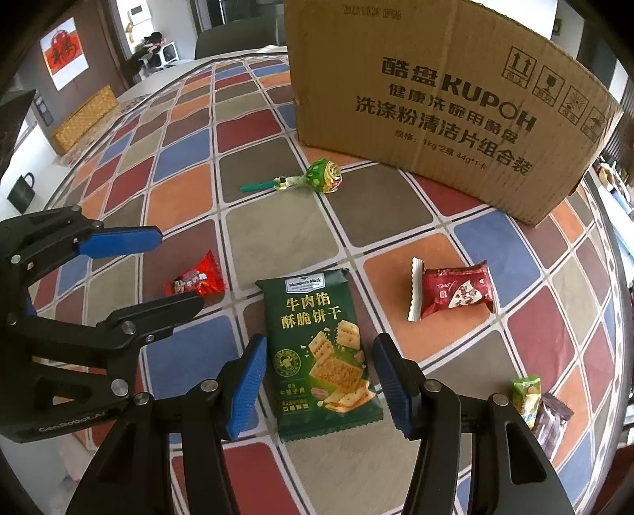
The green lollipop near x=321, y=176 is less than 0.2 m from camera, true? True or false?
True

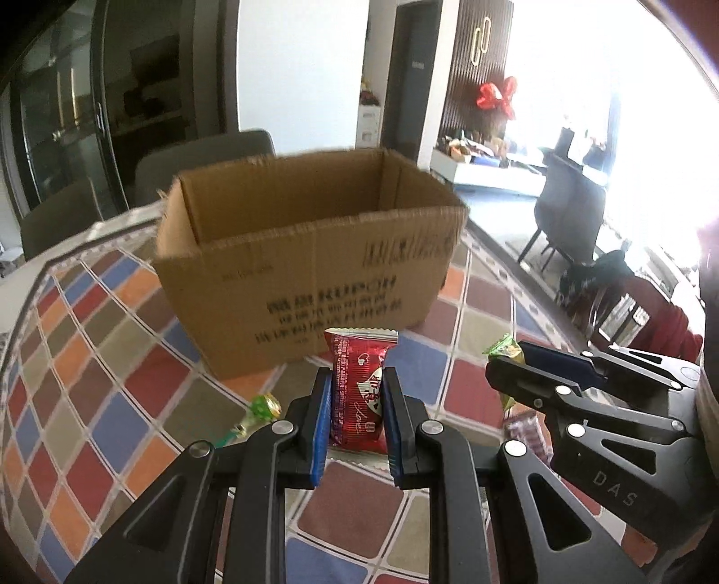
The red wrapped candy near x=358, y=390 is less than 0.08 m from camera, true? True or false?
False

